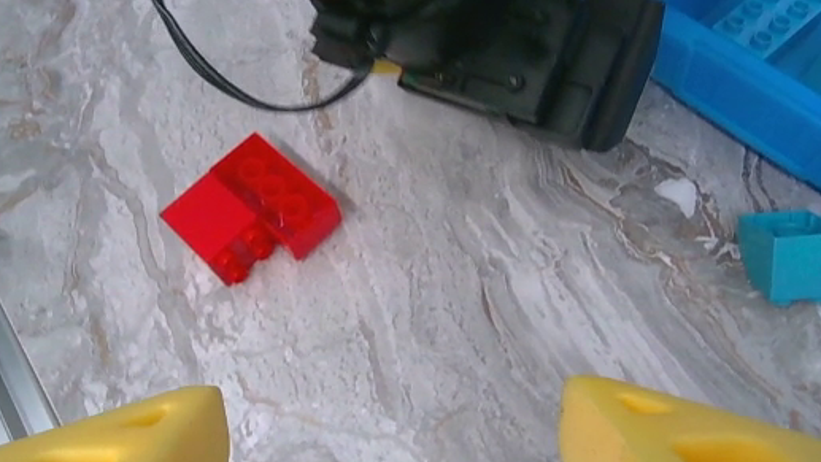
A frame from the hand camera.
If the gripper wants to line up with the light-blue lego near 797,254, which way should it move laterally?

right

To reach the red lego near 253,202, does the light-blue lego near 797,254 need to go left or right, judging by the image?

left

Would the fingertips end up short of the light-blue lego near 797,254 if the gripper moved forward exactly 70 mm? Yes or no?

yes

